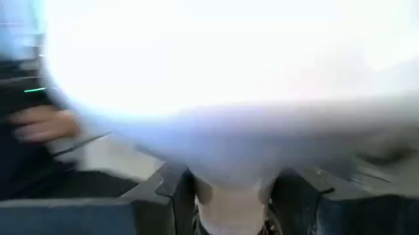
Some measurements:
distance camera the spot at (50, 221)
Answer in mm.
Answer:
About 35 mm.
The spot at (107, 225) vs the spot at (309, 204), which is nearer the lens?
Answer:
The spot at (107, 225).
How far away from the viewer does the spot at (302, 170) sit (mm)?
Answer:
About 73 mm.
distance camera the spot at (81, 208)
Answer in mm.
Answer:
About 34 mm.
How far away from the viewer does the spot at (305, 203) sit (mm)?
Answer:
About 65 mm.
